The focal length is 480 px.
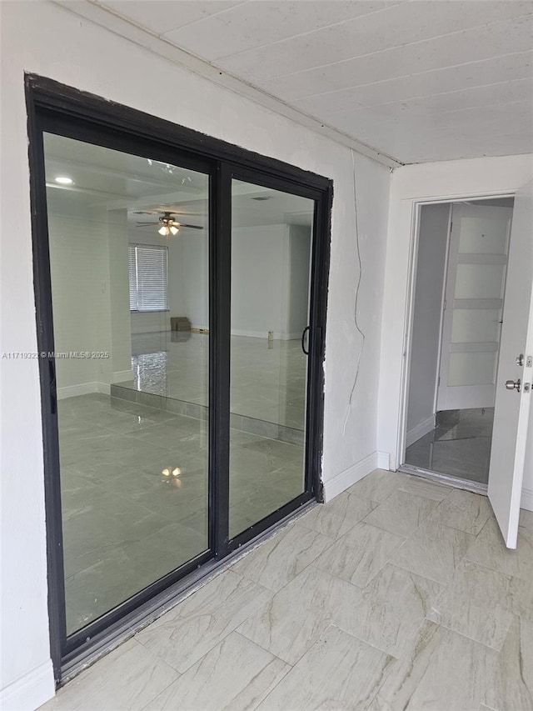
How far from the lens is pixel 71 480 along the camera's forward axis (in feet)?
7.77

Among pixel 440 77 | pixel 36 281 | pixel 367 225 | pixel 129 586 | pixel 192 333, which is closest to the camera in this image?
pixel 36 281

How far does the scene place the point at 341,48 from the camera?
63.9 inches

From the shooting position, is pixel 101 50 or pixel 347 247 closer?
pixel 101 50

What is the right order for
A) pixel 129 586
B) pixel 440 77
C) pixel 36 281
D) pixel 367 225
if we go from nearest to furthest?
pixel 36 281, pixel 440 77, pixel 129 586, pixel 367 225

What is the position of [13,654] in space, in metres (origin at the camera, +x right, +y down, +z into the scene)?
(-0.79, 0.93, 1.48)

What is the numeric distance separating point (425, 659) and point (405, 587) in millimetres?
433

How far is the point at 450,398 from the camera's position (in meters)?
4.81

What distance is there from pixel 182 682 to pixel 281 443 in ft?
6.11

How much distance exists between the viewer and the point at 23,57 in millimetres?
1346

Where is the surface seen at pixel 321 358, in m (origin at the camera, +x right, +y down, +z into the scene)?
(0.34, 0.02, 2.90)

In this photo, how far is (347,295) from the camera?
3051 mm

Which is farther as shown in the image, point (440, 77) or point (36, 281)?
point (440, 77)

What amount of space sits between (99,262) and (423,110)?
5.57 ft

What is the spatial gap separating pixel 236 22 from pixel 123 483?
2414mm

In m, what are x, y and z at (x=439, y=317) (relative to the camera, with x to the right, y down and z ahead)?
(1.64, -0.36, 4.52)

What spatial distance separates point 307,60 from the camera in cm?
172

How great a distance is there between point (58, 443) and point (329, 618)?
4.30 ft

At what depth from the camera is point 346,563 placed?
93.8 inches

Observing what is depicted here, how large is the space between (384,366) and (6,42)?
293 cm

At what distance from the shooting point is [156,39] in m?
1.60

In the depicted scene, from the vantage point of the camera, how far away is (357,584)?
2213 mm

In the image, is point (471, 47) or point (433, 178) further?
point (433, 178)
